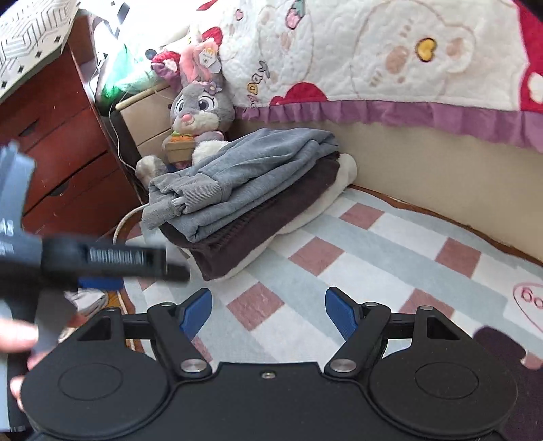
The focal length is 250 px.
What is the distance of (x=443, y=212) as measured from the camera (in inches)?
14.15

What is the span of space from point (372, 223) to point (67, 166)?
0.740 metres

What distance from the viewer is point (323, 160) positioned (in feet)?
1.439

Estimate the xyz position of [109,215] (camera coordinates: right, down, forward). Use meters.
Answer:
(-0.458, -0.034, 0.604)

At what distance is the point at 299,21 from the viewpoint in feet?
1.158

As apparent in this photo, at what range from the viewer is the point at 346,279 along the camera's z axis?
1.100ft

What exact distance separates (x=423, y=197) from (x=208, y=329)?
426mm

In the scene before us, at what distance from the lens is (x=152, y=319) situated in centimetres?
7.5

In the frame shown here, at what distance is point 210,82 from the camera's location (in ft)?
2.092

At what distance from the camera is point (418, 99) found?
0.287 m

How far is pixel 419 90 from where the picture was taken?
0.276 m

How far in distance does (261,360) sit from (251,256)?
0.175 metres

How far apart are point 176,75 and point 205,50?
141mm

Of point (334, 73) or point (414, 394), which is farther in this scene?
point (334, 73)

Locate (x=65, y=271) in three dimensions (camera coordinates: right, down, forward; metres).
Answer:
(-0.116, 0.025, 0.103)

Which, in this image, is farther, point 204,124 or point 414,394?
point 204,124

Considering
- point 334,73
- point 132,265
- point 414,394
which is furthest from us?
point 334,73

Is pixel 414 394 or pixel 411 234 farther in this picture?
pixel 411 234

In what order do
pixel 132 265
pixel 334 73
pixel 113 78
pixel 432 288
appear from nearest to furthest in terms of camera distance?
pixel 132 265 → pixel 432 288 → pixel 334 73 → pixel 113 78

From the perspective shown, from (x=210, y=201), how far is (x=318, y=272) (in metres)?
0.190

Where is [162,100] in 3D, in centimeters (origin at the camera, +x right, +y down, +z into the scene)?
(-36.7, -43.1, 71.0)

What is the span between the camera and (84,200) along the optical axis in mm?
542

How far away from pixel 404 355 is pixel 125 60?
1.039 metres
